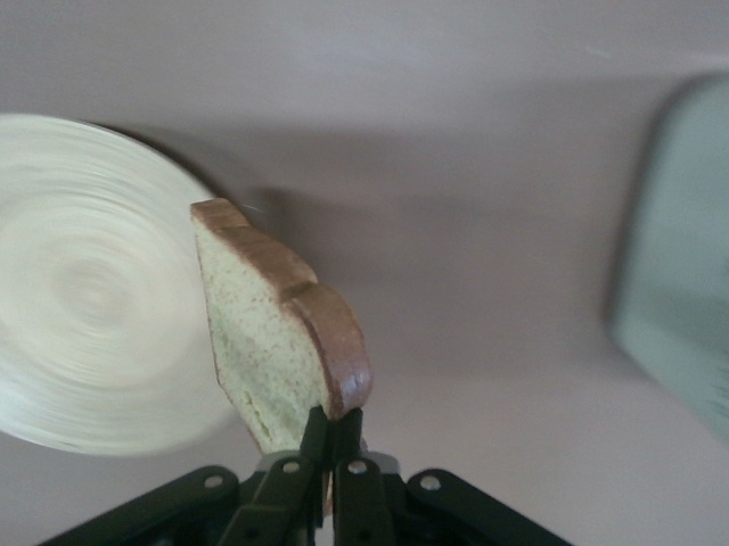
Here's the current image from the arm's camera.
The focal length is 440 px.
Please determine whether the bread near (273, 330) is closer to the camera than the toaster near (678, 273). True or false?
true
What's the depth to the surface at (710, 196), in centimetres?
Depth: 28.6 centimetres.
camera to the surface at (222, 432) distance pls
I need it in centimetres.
It's 45.9 centimetres away.
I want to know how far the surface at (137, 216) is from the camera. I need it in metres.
I'd say 0.340 metres.
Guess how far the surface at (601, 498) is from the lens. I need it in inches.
Around 20.6 inches.
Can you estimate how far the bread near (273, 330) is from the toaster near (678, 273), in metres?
I get 0.301 metres.
